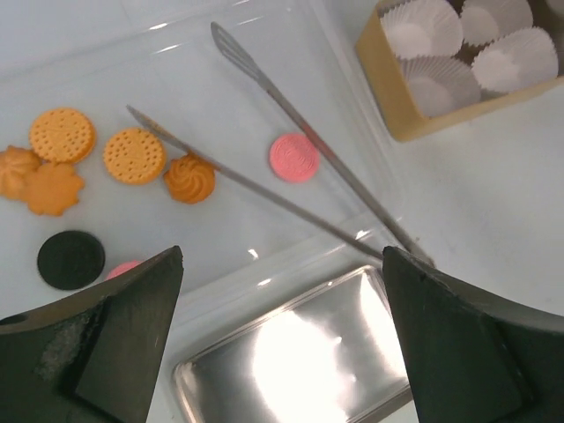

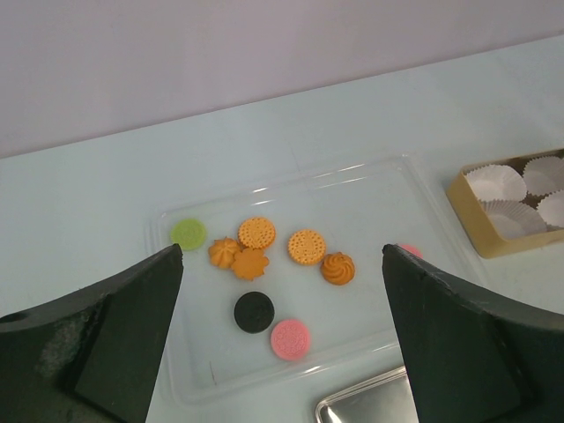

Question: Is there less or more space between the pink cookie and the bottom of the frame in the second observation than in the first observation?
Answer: less

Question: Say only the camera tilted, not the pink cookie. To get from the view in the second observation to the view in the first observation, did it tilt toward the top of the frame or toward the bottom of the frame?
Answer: toward the bottom of the frame

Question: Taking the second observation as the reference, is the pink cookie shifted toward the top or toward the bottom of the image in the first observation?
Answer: toward the top

